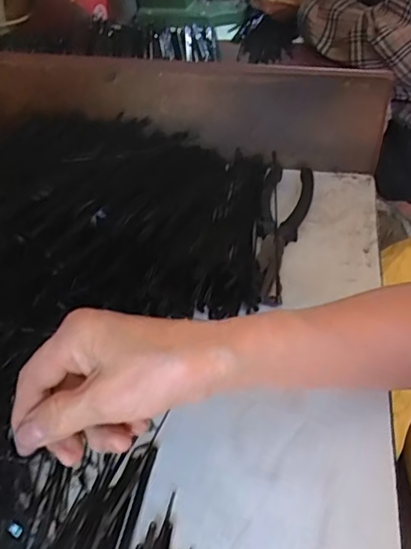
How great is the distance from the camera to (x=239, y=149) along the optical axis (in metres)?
0.562

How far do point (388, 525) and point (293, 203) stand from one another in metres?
0.324

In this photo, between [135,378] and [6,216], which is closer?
[135,378]

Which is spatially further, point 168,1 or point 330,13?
point 168,1

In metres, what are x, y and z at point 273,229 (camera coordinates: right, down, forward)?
(0.064, -0.042, 0.476)

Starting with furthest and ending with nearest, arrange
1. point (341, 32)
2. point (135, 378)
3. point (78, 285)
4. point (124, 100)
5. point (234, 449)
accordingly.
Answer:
point (341, 32)
point (124, 100)
point (78, 285)
point (234, 449)
point (135, 378)

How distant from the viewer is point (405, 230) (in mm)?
831

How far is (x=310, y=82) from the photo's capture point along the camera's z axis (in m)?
0.493

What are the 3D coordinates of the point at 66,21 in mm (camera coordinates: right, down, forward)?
(-218, -395, 778)

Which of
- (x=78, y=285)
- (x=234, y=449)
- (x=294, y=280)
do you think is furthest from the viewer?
(x=294, y=280)

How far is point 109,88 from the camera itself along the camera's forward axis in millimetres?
543

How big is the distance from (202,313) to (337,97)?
0.861 feet

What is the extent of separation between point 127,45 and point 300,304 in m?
0.533

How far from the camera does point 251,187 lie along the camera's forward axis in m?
0.541

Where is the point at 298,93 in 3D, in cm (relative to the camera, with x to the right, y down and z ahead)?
(9.6, -18.6, 50.5)

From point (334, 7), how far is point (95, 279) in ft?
2.043

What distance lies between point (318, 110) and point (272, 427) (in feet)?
1.063

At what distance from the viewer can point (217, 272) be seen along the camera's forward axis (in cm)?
42.4

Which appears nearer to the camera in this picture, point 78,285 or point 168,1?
point 78,285

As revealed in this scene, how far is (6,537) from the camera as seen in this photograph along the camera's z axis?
0.319 meters

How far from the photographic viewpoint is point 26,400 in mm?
285

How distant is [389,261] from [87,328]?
504 mm

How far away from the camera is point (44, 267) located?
15.77 inches
